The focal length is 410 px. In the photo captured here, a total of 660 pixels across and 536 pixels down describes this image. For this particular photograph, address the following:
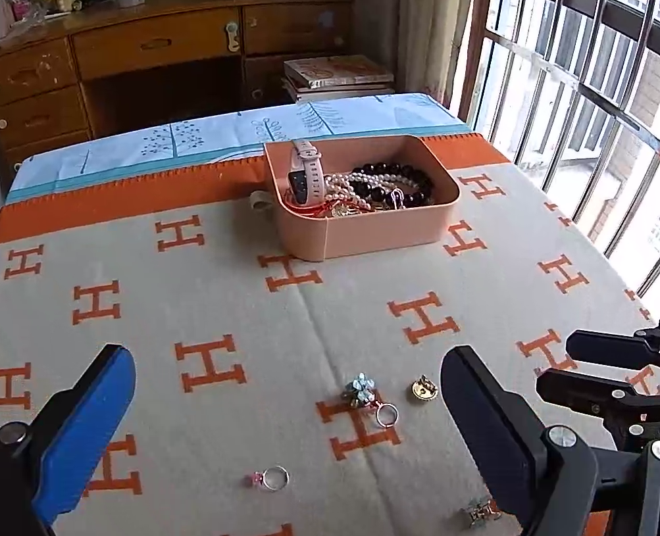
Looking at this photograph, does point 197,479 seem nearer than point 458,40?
Yes

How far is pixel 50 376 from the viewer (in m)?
0.26

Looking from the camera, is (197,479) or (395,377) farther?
(395,377)

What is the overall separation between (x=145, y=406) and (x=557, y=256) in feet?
1.35

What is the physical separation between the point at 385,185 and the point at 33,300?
0.38 m

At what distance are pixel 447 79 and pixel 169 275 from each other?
74.5 cm

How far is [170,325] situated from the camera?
303mm

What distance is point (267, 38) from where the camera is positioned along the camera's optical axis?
103.0 centimetres

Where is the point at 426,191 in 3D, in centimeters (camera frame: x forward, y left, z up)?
(41.5, -10.3, 8.0)

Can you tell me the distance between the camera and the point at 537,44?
2.515ft

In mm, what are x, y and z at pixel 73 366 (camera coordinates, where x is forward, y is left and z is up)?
(265, 198, -82)

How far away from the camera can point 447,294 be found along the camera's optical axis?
34.6cm

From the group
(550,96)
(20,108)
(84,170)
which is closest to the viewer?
(84,170)

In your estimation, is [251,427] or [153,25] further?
[153,25]

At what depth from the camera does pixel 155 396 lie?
26.1cm

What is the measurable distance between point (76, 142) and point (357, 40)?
3.108 ft

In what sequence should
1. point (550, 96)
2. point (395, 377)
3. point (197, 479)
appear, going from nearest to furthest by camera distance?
point (197, 479), point (395, 377), point (550, 96)

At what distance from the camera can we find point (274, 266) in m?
0.35

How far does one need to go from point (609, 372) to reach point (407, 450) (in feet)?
0.67

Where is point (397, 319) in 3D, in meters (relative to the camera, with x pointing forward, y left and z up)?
(0.325, -0.055, -0.042)

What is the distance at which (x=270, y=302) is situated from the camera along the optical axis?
0.33 m

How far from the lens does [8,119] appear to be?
0.89 meters

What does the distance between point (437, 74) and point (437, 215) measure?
59.2 cm
